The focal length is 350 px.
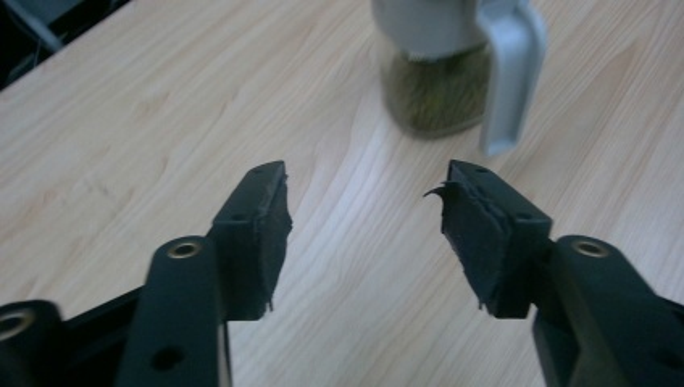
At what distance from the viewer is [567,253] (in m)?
0.070

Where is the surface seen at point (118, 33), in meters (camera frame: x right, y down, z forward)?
(-0.247, -0.178, 0.383)

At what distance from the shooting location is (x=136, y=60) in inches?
13.74

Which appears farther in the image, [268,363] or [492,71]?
[268,363]

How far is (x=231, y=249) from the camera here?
0.078 m

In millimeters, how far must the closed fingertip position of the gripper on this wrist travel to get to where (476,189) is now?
33

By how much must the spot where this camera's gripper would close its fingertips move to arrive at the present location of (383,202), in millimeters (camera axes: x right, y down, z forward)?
(16, 3, 106)

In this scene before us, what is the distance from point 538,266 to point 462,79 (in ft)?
0.506

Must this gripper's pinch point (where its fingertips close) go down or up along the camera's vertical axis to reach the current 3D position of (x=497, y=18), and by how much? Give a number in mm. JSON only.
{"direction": "up", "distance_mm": 74}

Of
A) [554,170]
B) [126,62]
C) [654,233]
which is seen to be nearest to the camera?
[654,233]

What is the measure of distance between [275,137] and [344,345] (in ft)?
0.504

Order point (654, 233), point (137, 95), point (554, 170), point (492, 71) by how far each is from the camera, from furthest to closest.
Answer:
point (137, 95)
point (554, 170)
point (654, 233)
point (492, 71)

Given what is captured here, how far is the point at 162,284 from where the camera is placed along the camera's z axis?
64 millimetres

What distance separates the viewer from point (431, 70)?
19.9cm

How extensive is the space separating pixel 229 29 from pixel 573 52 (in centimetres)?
30.0

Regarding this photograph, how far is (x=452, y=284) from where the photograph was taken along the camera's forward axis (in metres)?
0.186

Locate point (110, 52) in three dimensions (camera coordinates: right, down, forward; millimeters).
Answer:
(-244, -149, 366)

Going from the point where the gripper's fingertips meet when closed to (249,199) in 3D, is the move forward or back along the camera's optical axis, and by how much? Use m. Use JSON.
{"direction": "back", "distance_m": 0.025}

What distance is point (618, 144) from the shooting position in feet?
0.685

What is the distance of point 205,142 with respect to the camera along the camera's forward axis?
27.2cm

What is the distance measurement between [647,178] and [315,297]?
199 mm

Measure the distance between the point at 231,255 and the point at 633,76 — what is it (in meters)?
0.282

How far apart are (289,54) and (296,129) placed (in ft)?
0.296

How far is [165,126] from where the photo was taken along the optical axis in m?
0.290

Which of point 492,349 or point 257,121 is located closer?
point 492,349

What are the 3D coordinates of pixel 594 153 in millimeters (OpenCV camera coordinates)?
(151, -24, 209)
